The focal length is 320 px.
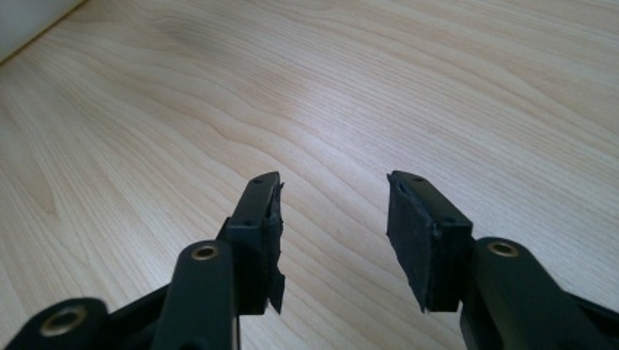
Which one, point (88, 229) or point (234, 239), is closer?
point (234, 239)

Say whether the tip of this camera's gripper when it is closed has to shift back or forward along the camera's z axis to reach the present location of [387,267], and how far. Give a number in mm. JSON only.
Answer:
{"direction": "forward", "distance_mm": 34}

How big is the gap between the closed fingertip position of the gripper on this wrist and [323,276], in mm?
56

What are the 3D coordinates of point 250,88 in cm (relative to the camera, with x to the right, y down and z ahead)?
(-4.0, -5.9, 21.7)

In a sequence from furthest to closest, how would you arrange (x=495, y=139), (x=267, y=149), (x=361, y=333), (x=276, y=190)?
(x=267, y=149) > (x=495, y=139) > (x=361, y=333) > (x=276, y=190)

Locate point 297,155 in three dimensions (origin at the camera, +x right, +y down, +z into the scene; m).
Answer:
(-0.007, -0.011, 0.184)

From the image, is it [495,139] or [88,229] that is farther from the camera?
[88,229]

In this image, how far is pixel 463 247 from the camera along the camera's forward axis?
70 mm

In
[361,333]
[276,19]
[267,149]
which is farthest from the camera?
[276,19]

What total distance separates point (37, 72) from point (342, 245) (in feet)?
1.042

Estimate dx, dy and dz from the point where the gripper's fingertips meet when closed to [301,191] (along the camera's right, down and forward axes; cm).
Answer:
(-1.3, 0.3, 6.0)

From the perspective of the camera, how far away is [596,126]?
15.7cm

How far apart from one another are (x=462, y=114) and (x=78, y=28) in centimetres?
35.0

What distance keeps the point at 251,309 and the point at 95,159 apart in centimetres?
19.9

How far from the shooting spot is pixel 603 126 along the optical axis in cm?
15.6

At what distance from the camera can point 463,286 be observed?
0.073m

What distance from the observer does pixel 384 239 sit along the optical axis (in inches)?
5.98

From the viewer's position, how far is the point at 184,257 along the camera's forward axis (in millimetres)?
66

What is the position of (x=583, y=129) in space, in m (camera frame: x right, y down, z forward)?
(0.137, -0.023, 0.157)

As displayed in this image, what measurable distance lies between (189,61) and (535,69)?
0.232m

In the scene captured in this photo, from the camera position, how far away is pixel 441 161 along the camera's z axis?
0.165 meters

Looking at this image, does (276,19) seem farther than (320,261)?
Yes

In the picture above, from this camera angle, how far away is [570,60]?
176 millimetres

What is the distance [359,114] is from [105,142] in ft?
0.582

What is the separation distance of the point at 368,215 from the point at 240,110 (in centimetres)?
11.0

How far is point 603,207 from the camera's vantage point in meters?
0.140

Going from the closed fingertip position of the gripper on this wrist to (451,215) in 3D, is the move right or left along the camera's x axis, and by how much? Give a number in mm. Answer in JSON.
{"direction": "right", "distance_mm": 24}
